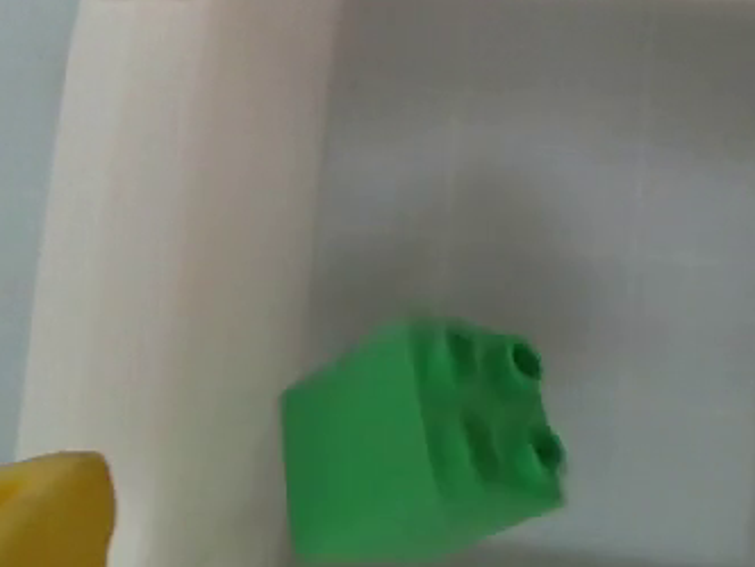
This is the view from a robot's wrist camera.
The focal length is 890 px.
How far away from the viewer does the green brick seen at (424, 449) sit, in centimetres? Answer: 14.5 centimetres
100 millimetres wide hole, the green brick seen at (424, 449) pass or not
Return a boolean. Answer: true
